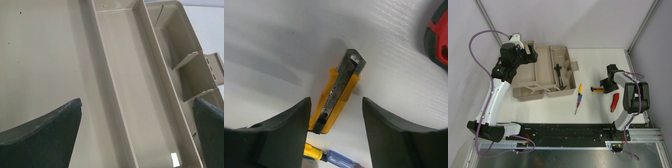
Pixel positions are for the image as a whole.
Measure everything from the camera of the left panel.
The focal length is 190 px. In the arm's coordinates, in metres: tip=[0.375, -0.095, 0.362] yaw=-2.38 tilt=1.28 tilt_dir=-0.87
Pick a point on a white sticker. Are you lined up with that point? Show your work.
White sticker: pixel (174, 159)
Spot straight below the gripper: (119, 128)
Gap right in the image: about 0.115 m
Gap up in the image: about -0.043 m
Image right, in the arm's axes = (cos(yaw), sin(yaw)) = (cos(-2.38), sin(-2.38)) = (-0.724, -0.690)
Image up, in the arm's axes = (-sin(yaw), cos(yaw)) = (0.690, -0.724)
Move = gap right * image right + gap up * image up = 0.115 * (-0.724, -0.690) + (-0.043) * (0.690, -0.724) = (-0.113, -0.048) m
New position = tip + move = (0.375, -0.095) + (-0.113, -0.048) = (0.262, -0.143) m
Distance to move = sqrt((-0.113)^2 + (-0.048)^2) = 0.123 m
Lined up (within 0.02 m)? 0.123 >= 0.02, so no
